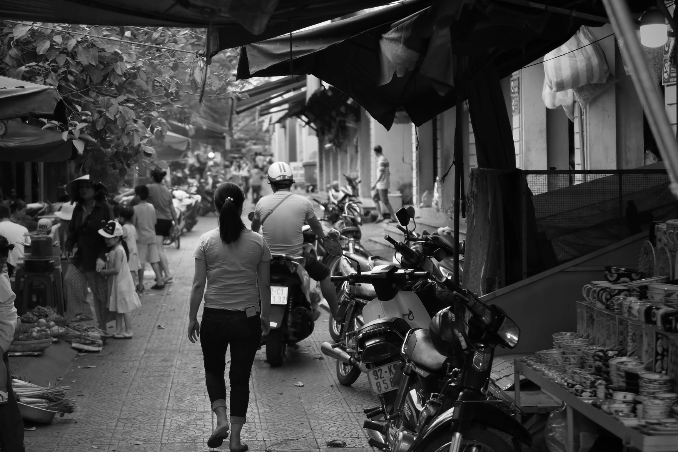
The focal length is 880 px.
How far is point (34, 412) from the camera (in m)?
7.055
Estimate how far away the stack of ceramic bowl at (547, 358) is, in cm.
469.1
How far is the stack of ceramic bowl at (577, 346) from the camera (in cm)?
459.8
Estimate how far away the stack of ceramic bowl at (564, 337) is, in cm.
480.5
